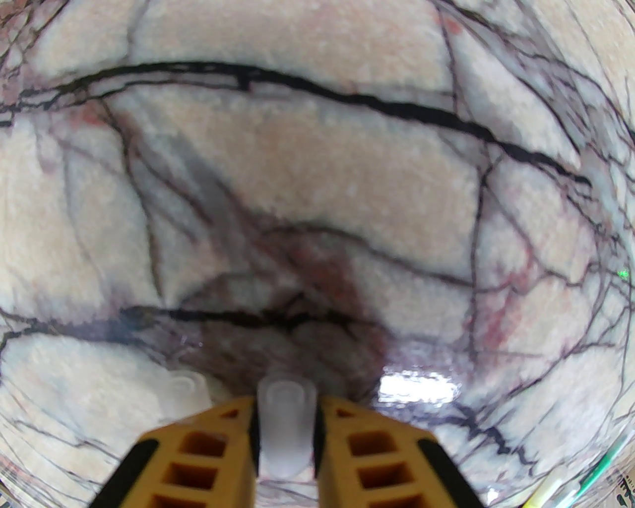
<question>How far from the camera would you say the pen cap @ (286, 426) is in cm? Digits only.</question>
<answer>7.6</answer>
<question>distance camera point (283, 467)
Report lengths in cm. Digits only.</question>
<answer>7.9</answer>
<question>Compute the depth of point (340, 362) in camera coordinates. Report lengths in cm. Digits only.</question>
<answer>8.6</answer>
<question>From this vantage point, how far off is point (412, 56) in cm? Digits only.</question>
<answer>6.5</answer>
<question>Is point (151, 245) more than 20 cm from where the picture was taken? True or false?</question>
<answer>False.</answer>
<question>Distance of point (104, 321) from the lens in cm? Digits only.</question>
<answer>8.7</answer>
